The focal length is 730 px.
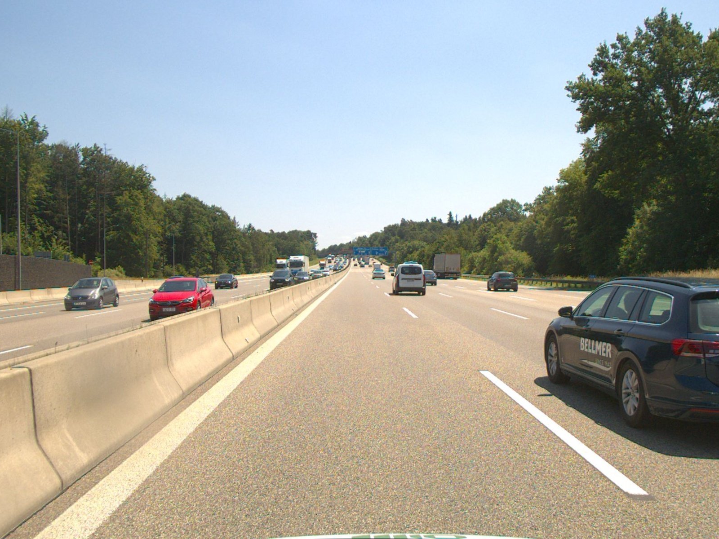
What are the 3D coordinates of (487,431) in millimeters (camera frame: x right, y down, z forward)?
(1207, 1459, 6844)

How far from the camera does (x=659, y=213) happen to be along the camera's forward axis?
7009cm

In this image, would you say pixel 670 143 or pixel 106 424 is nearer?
pixel 106 424

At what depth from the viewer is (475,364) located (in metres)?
11.6

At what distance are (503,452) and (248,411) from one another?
290 centimetres

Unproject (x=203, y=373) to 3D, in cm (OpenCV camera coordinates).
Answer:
(-205, 130, 959)

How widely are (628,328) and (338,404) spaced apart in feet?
10.6

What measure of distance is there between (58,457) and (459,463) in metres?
2.94

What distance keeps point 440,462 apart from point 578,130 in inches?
2775

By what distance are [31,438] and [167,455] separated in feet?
4.19

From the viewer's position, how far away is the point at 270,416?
758 centimetres

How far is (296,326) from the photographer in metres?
18.8

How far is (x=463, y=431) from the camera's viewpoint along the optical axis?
6.80 meters

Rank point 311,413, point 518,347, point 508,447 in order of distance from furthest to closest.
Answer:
point 518,347 → point 311,413 → point 508,447

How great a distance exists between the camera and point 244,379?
32.4 ft

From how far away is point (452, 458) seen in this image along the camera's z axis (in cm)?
585

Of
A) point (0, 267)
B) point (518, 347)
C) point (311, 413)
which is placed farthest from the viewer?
point (0, 267)

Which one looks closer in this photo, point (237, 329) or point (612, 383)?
point (612, 383)

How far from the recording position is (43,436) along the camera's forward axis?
195 inches

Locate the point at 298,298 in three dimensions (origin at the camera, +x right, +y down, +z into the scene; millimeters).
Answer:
(-2322, 1048, 27517)

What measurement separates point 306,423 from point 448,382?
303cm

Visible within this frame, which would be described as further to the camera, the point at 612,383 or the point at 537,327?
the point at 537,327

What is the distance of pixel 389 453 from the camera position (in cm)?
606
